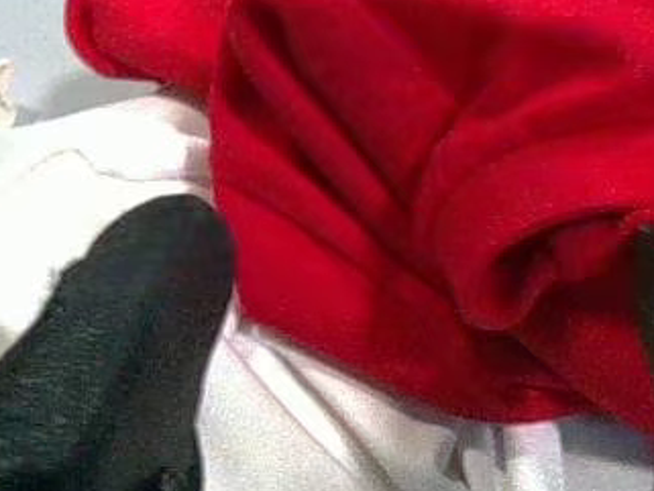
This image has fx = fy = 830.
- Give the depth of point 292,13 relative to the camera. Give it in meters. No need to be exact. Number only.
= 0.14
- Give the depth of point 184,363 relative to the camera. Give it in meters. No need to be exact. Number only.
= 0.09
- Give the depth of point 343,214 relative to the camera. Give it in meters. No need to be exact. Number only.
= 0.15
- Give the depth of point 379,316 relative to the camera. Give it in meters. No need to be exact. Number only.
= 0.14
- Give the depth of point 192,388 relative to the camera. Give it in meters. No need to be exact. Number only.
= 0.09
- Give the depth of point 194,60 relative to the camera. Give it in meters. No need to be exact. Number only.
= 0.18
